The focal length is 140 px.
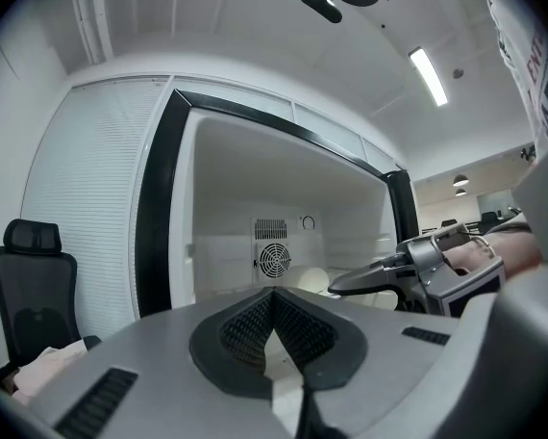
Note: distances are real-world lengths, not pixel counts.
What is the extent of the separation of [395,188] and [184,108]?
37.6 centimetres

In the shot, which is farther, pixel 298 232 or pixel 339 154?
pixel 298 232

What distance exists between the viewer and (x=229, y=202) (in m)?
0.29

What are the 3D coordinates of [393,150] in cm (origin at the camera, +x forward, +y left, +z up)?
(213.8, -227.2, 129.7)

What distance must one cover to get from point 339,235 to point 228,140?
34.9 centimetres

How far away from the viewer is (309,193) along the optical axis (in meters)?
0.28

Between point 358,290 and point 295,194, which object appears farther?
point 295,194

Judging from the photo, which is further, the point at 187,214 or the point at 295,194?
the point at 295,194

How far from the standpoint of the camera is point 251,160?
15.7cm

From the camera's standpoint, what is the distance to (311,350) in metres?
0.07

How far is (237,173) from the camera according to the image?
181mm

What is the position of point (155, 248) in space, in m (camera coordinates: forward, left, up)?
(0.071, 0.070, -0.018)

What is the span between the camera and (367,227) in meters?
0.30

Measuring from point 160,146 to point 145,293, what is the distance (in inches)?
3.73

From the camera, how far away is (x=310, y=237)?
398mm

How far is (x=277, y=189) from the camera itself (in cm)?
25.0

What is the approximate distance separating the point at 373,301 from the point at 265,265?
264 millimetres
